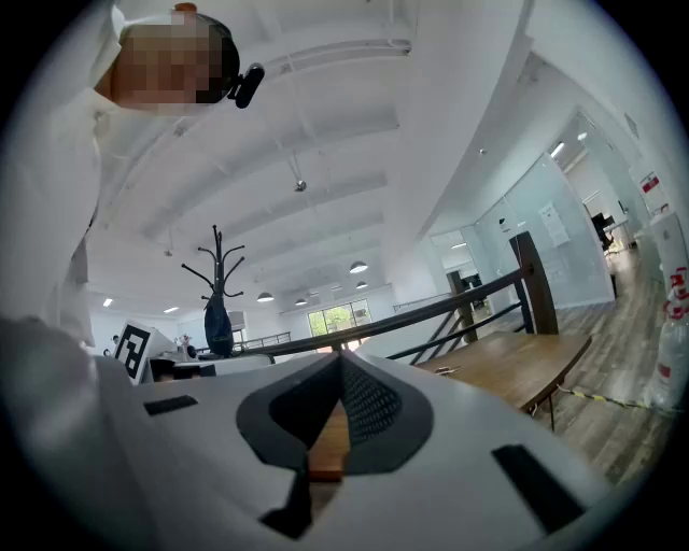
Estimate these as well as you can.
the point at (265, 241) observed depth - 416 centimetres
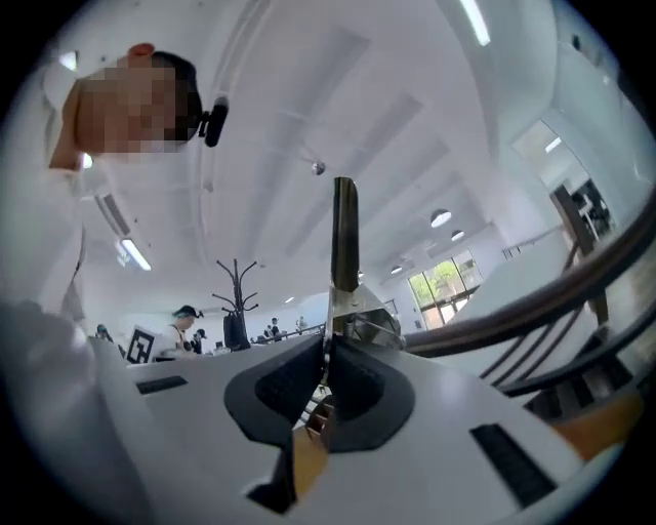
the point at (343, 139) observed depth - 230 centimetres
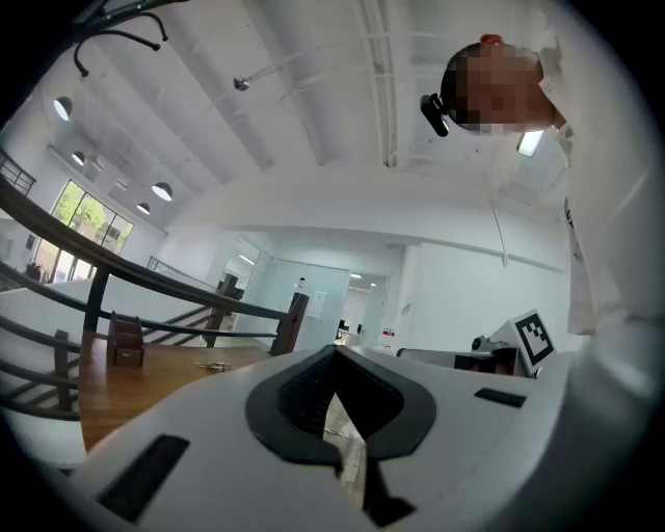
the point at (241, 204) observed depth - 274 centimetres
